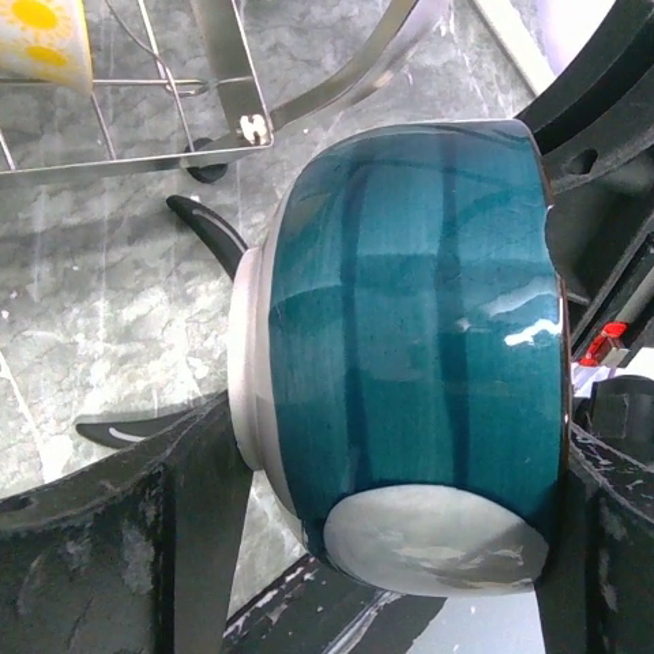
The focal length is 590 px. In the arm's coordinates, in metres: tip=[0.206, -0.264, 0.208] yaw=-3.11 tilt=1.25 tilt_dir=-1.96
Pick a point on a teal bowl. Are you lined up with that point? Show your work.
Teal bowl: at (399, 382)
Spot straight below the gripper: (75, 406)
Error right in the picture ≈ -0.040 m (as if seen from straight overhead; perspective puts the point's pixel right of the landing spot)
Error up in the picture ≈ 0.001 m
Picture right, in the arm's axes = (cos(yaw), sin(yaw)) = (cos(-3.11), sin(-3.11)) = (-1.000, -0.032)
Picture up, in the arm's axes = (-sin(yaw), cos(yaw)) = (0.032, -1.000)
Move = error right · picture right + error up · picture up = -0.040 · (-1.000, -0.032) + 0.001 · (0.032, -1.000) = (0.040, 0.000) m
Goal = tip + move = (0.206, -0.264) + (0.040, 0.000) = (0.246, -0.264) m
Distance to move = √(0.040² + 0.000²) = 0.040 m
Lined up (within 0.02 m)? 0.040 ≥ 0.02, so no
